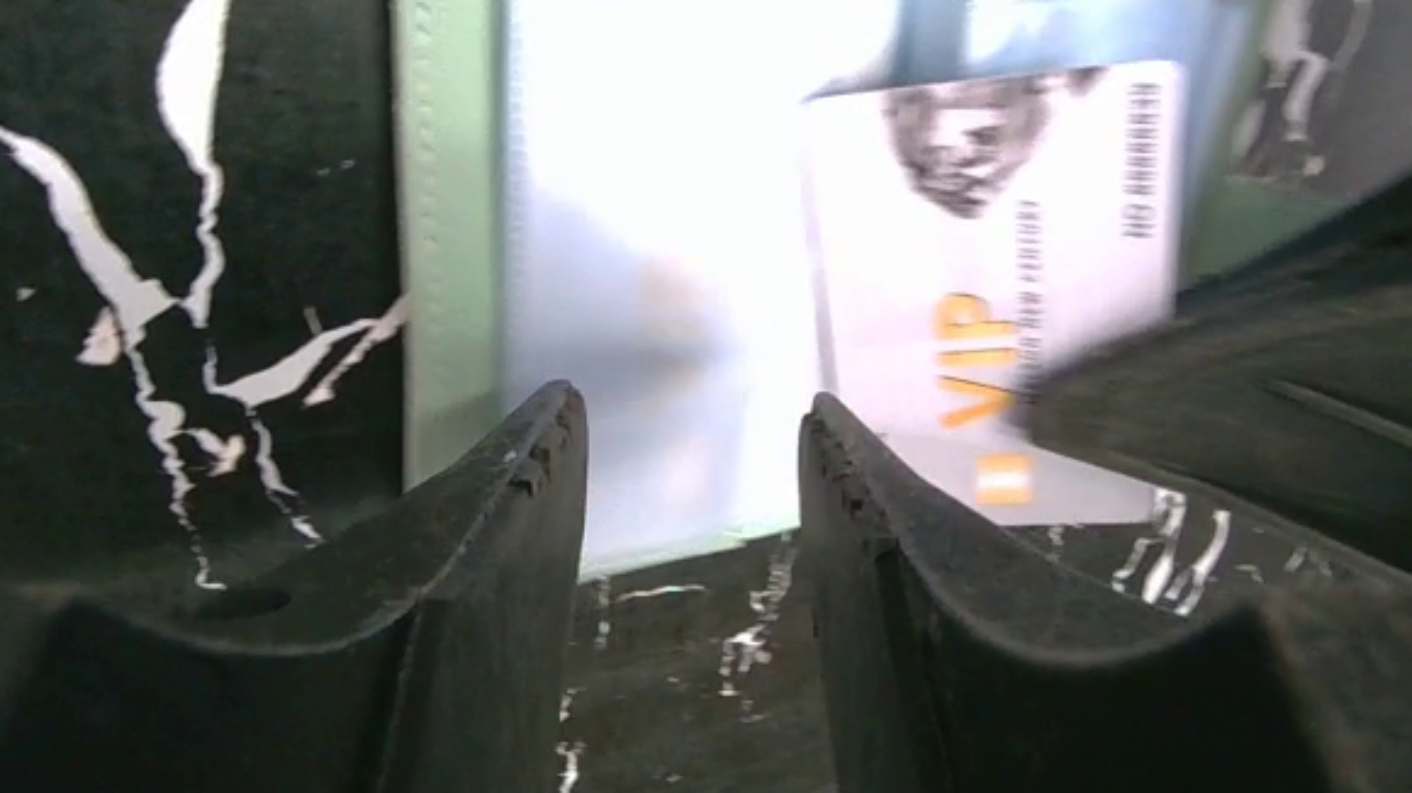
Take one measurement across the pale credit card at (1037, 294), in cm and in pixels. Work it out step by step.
True size ≈ 5.6 cm
Edges: (819, 301), (1174, 290)
Size in the image = sqrt((1174 - 819)^2 + (301 - 290)^2) = 355 px
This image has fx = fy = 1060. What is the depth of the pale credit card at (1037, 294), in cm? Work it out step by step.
Distance from the camera = focal length * true size / size in the image = 1060 * 5.6 / 355 = 16.7 cm
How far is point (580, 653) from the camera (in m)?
0.190
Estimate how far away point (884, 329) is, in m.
0.175
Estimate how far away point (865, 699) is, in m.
0.089
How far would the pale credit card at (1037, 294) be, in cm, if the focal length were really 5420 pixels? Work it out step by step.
Distance from the camera = focal length * true size / size in the image = 5420 * 5.6 / 355 = 85.5 cm
